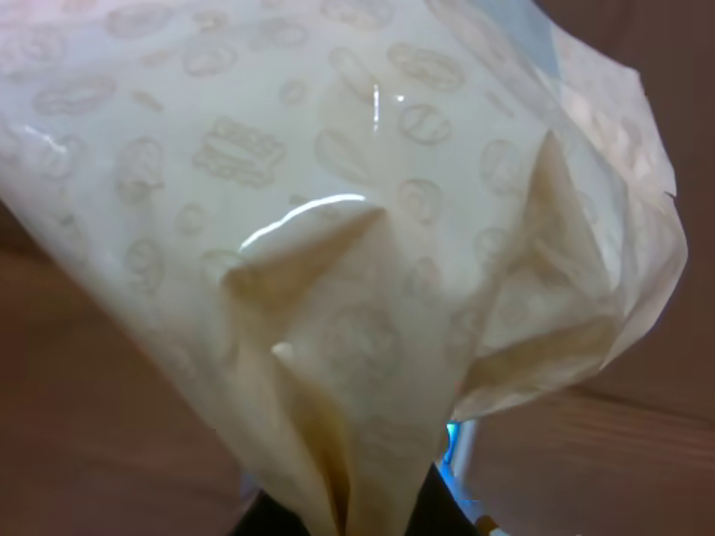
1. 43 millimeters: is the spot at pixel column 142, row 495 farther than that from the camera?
Yep
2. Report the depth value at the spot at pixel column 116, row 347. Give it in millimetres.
444
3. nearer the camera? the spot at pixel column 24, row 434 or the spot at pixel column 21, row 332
spot at pixel column 24, row 434
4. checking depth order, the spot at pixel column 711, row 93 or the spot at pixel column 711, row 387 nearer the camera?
spot at pixel column 711, row 93
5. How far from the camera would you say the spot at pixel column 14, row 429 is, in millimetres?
389
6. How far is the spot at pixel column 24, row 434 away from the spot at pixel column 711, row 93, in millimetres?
583
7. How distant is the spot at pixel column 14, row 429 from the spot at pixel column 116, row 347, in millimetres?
98
